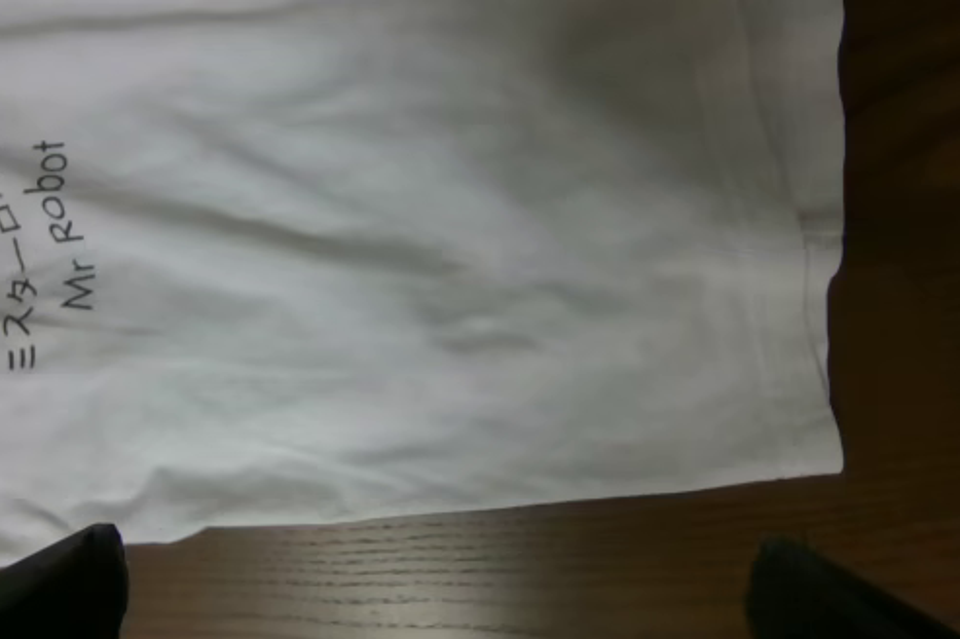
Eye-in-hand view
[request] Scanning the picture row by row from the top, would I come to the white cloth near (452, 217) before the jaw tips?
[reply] Yep.
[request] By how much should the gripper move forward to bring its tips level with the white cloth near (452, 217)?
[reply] Approx. 169 mm.
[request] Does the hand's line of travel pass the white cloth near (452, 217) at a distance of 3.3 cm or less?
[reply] Yep
